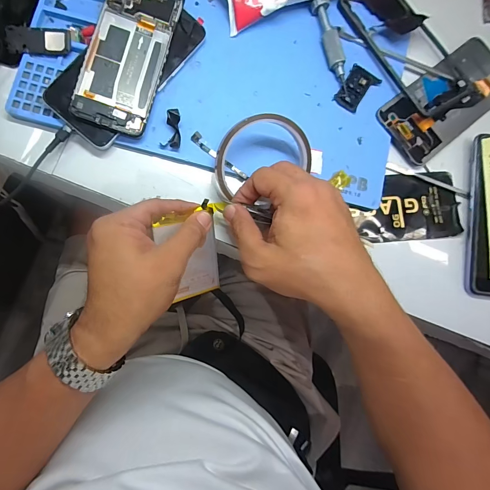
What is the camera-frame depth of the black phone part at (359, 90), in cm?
32.8
